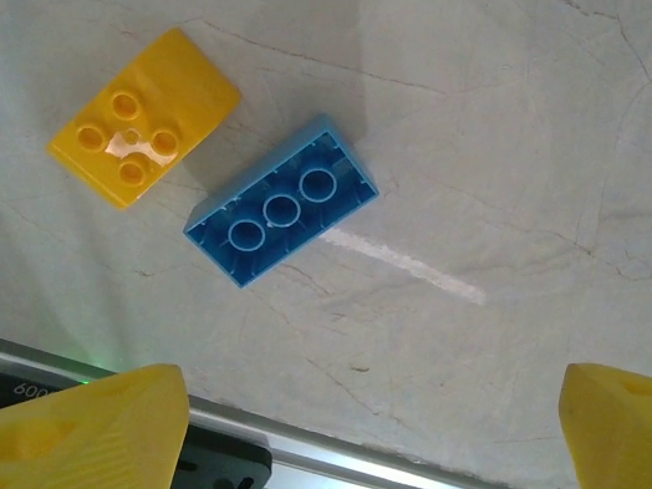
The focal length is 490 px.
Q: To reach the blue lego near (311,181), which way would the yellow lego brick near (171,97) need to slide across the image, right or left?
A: right
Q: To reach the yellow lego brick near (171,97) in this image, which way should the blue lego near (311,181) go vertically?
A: up
